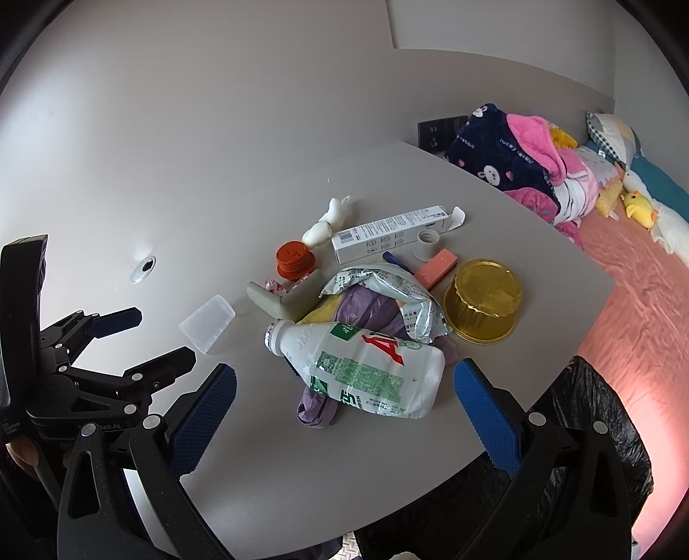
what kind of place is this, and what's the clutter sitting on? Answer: It's a grey tabletop next to a bed with pink bedding.
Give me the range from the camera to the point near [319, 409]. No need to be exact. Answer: 187 millimeters, roughly.
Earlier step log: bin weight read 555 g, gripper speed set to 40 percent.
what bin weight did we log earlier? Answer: 555 g
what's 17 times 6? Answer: 17 times 6 is 102.
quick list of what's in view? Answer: A white bottle, a gold lid or tin, a long white box, a red cap, a pink block, a clear plastic cup, a silver wrapper and some purple cloth-like stuff, with bedding and plush toys behind.
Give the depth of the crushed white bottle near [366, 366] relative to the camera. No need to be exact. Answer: About 179 millimeters from the camera.
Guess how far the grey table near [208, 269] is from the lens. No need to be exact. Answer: Close to 341 millimeters.
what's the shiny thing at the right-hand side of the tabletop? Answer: a round gold lid or tin
